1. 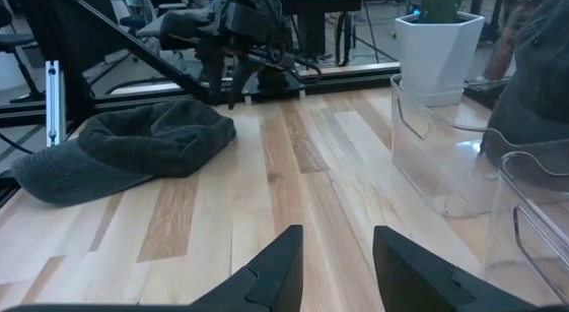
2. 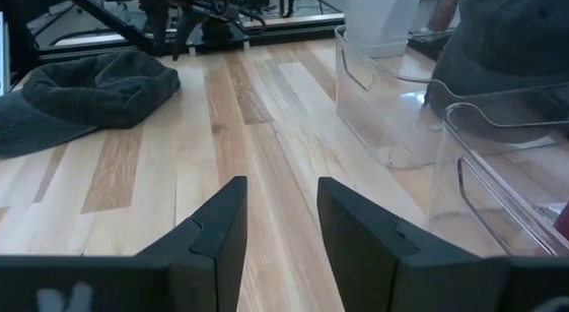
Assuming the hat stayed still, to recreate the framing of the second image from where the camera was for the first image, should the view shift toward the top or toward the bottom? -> toward the bottom
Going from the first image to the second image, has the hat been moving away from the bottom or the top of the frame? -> the bottom
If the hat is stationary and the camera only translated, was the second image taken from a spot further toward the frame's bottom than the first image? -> yes
